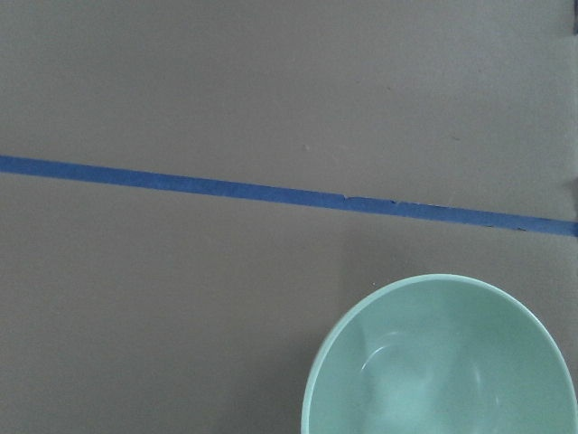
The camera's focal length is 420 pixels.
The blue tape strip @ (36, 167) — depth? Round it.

10 inches

